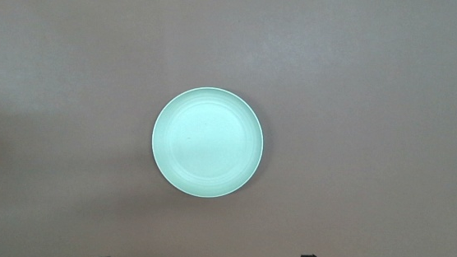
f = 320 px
<question>need width of the green plate located at [206, 131]
I need it in inches. Round it. Tell me briefly.</question>
<answer>Just about 9 inches.</answer>
